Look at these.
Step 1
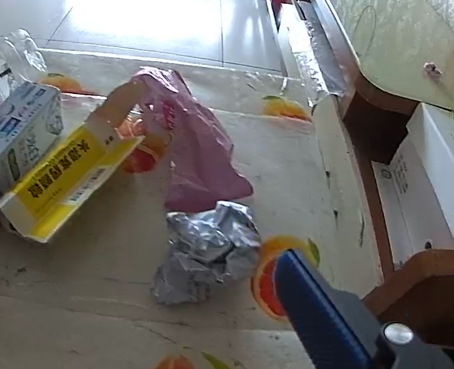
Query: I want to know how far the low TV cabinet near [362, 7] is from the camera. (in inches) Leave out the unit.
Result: 31.6
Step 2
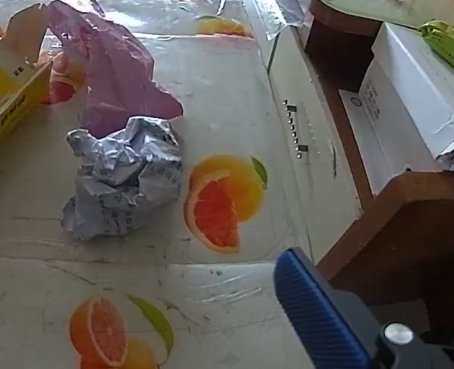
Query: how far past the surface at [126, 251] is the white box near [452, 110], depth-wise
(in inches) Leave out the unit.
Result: 7.4
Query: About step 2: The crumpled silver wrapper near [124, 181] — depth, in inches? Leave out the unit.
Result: 8.0
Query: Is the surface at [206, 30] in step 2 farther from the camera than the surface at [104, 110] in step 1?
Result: yes
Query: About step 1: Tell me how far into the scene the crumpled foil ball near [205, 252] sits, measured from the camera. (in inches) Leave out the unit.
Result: 9.7
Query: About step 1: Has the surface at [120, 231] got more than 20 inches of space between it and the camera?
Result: no
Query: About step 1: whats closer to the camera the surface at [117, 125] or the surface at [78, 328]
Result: surface at [78, 328]
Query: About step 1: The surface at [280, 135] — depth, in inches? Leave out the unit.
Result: 15.4
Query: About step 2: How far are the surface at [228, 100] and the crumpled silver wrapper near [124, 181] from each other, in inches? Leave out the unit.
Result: 5.1
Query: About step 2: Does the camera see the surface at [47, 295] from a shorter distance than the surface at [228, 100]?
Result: yes
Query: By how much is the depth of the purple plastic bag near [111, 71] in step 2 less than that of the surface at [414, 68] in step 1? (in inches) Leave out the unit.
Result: 15.9
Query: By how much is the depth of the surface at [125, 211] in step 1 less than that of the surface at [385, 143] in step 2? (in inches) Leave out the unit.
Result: 9.9
